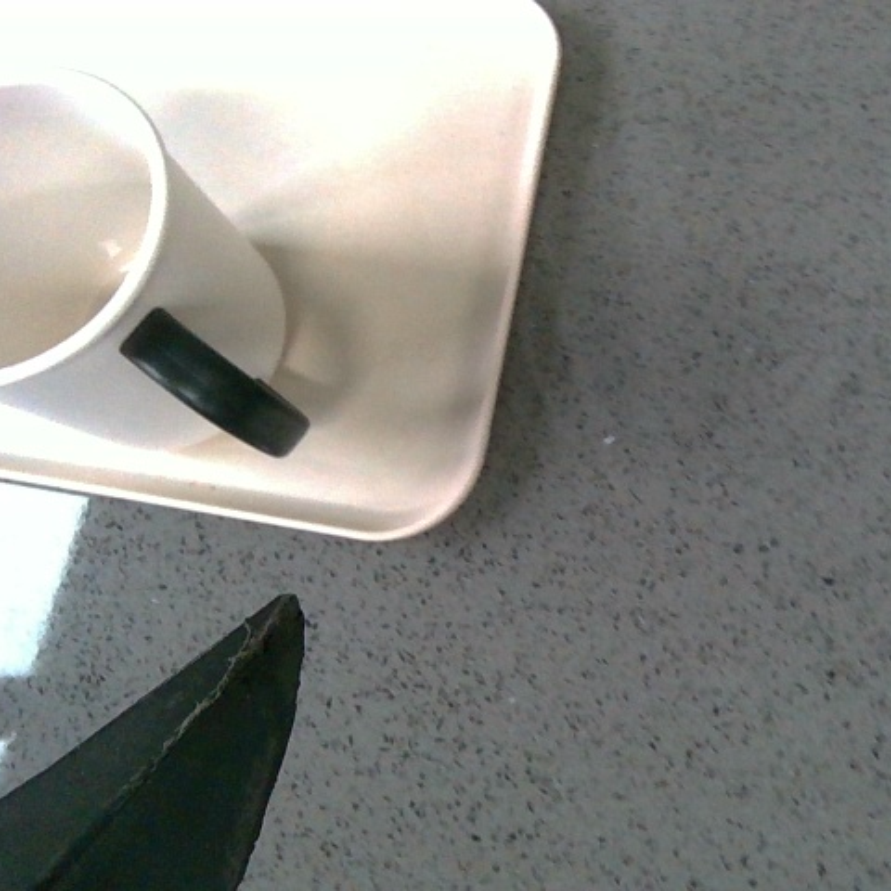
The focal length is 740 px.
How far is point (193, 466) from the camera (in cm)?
25.9
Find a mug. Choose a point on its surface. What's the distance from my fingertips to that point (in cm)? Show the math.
Where the fingertips would meet: pixel (608, 620), depth ≈ 10.0 cm
Mug: pixel (123, 314), depth ≈ 18.1 cm
Forward = object depth - fingertip depth = 18.1 - 10.0 = 8.1 cm
Right of the fingertips ≈ -11.3 cm
Down from the fingertips ≈ -5.7 cm
Total distance = sqrt(forward^2 + right^2 + down^2) = sqrt(8.1^2 + (-11.3)^2 + (-5.7)^2) = 15.0 cm
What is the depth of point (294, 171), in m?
0.287
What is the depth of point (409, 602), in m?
0.242
